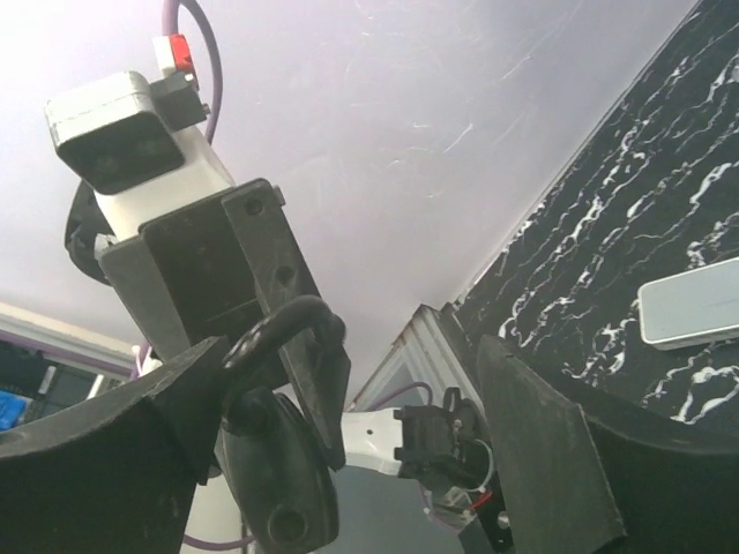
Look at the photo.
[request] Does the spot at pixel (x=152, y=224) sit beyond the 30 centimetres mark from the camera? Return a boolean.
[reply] false
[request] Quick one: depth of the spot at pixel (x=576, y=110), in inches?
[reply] 29.8 inches
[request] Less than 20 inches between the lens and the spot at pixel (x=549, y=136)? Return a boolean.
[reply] false
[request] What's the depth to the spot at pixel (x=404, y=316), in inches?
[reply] 35.6 inches
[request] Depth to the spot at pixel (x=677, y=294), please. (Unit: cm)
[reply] 50.3 centimetres
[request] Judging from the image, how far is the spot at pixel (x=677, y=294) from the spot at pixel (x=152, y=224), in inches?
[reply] 19.5 inches
